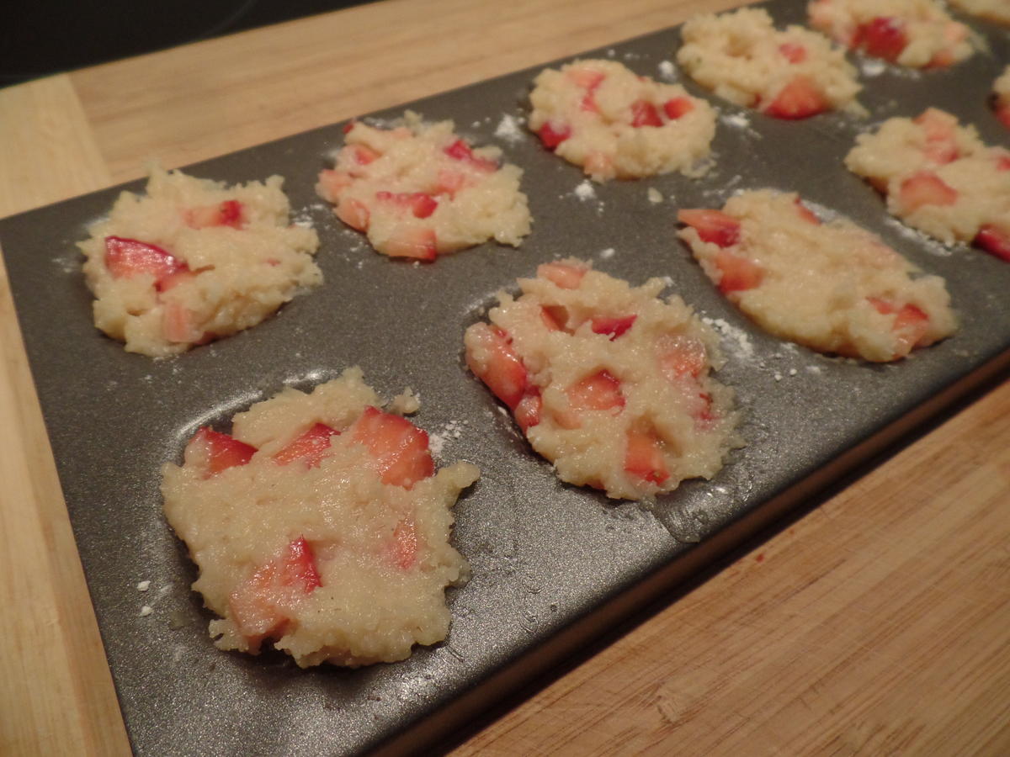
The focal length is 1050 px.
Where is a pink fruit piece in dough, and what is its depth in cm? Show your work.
Location: (273, 592)
Opposite edges: (241, 634), (311, 546)
Size in pixels = √((311 − 241)² + (634 − 546)²) = 112 px
Actual size ≈ 2.2 cm
Distance from the camera = focal length × actual size ÷ size in pixels = 1050 × 2.2 ÷ 112 = 20.6 cm
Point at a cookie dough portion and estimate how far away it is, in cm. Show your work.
Location: (319, 528)
Opposite edges: (188, 443), (446, 610)
Size in pixels = √((446 − 188)² + (610 − 443)²) = 307 px
Actual size ≈ 6.4 cm
Distance from the camera = focal length × actual size ÷ size in pixels = 1050 × 6.4 ÷ 307 = 21.9 cm
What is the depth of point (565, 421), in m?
0.241
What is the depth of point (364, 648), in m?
0.203
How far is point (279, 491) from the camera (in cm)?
22.2
